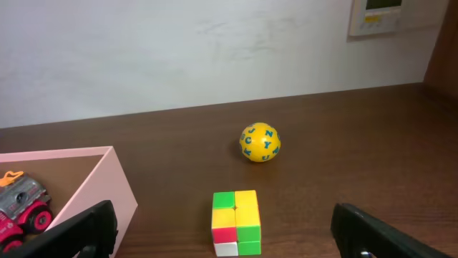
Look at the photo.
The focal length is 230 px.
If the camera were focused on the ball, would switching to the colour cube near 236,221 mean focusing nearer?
Yes
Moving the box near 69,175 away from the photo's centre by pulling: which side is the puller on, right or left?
Left
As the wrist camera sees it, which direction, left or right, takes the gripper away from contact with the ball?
Left
